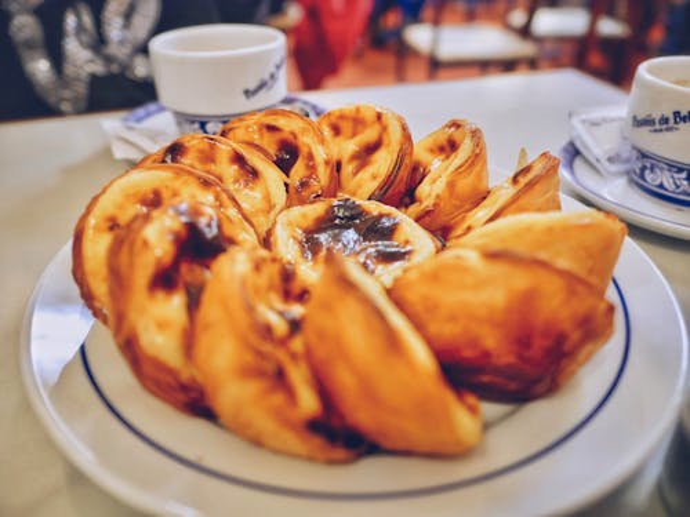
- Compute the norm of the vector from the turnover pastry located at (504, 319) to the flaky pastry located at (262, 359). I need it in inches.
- ~3.2 inches.
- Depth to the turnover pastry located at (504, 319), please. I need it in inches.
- ~12.4 inches.
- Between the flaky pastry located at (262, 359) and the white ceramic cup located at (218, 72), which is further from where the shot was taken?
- The white ceramic cup.
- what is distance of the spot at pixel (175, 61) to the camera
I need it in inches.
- ~21.2 inches.
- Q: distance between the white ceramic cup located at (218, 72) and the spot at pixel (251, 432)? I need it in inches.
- ~11.3 inches.
